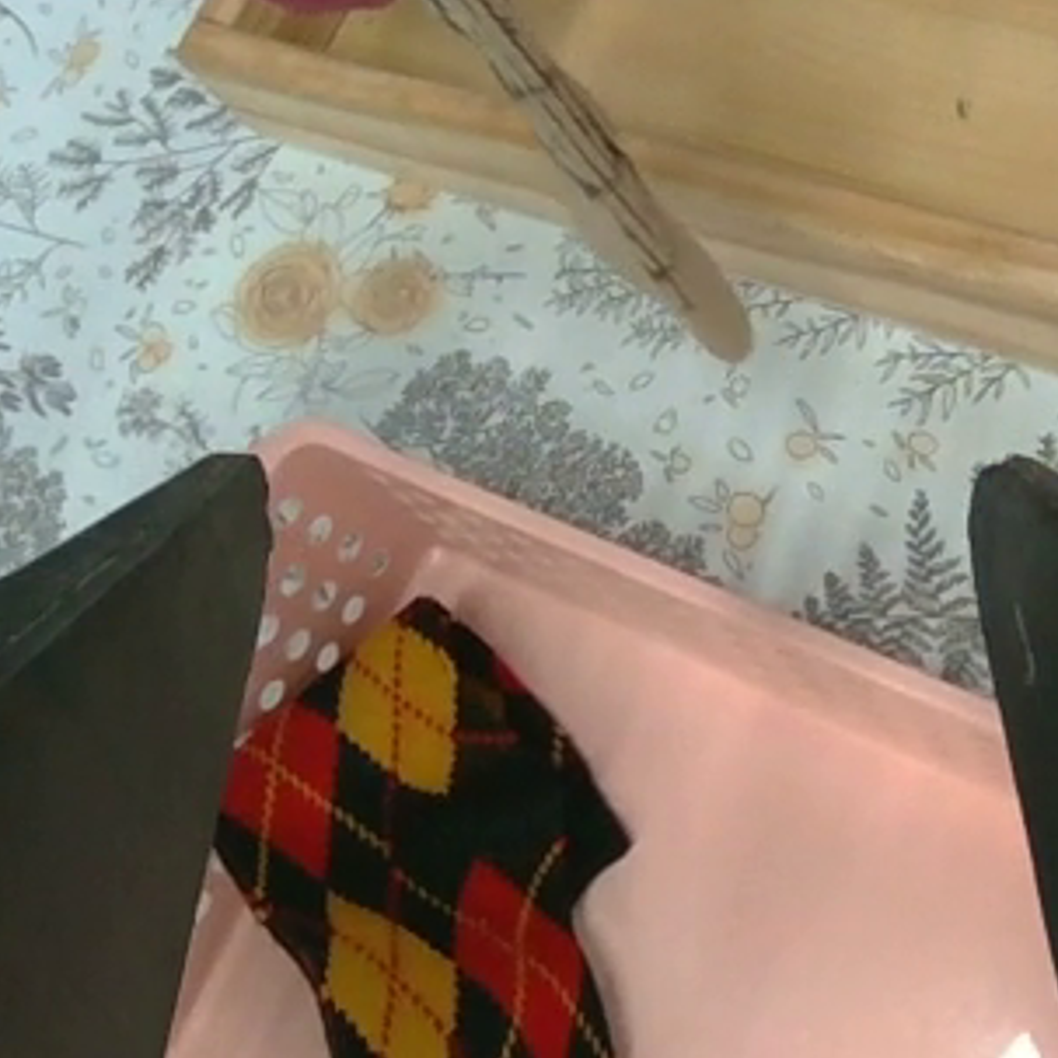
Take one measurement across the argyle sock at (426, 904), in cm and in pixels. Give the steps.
Physical size ≈ 8.7 cm
Endpoints: (299, 966), (614, 814)
Apparent size = √((614 − 299)² + (966 − 814)²) = 350 px
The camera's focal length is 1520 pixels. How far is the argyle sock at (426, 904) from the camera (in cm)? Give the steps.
Depth = focal length × physical size ÷ apparent size = 1520 × 8.7 ÷ 350 = 37.8 cm
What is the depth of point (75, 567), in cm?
11.1
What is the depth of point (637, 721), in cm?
40.8
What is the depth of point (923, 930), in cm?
36.5
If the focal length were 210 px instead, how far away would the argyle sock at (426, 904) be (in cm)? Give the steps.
Depth = focal length × physical size ÷ apparent size = 210 × 8.7 ÷ 350 = 5.2 cm
